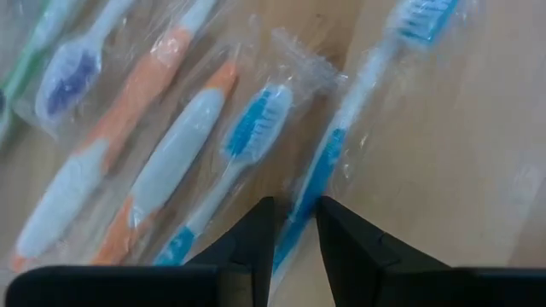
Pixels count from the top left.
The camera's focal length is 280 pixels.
In a horizontally flipped copy of this image, which side of the thin toothbrush at (72, 72) would the blue-and-white toothbrush at (420, 16) be on, right or left?
left
If the picture were mirrored top-to-bottom, would the thin toothbrush at (72, 72) then sit nearer the bottom edge than the blue-and-white toothbrush at (420, 16)?
no
If the picture were rotated 270 degrees clockwise, would the green toothbrush at (40, 41) appear above or below the blue-and-white toothbrush at (420, 16)?
below
Relative to the thin toothbrush at (72, 72), is the camera's pointing error a leftward one?
no
